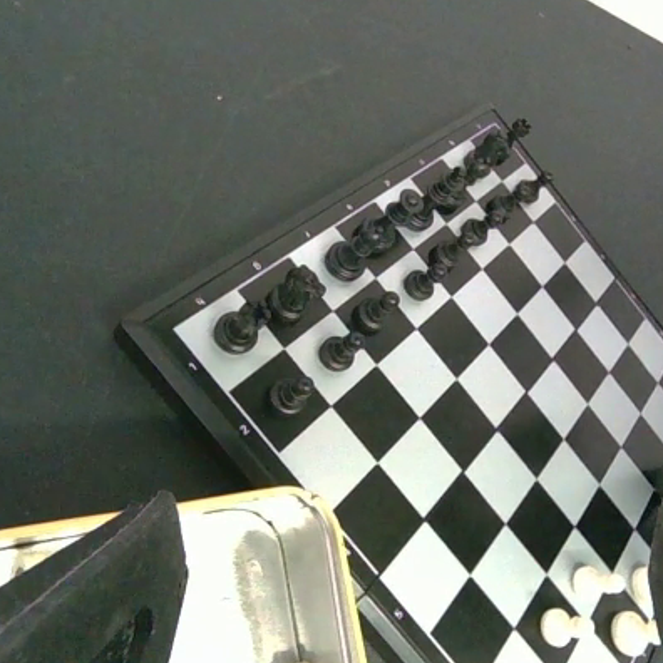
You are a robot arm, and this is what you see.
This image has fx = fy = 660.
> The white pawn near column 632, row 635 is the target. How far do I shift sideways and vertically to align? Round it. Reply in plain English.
Jog 4 in to the right and 8 in down.
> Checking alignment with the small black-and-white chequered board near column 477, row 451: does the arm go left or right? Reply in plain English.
My answer: right.
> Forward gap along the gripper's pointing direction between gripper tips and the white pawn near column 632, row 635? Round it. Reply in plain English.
Something like 6 in.
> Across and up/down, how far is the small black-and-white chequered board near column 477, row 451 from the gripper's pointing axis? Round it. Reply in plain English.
To center the small black-and-white chequered board near column 477, row 451 on the tool axis, the gripper moves 1 in to the right and 5 in down.
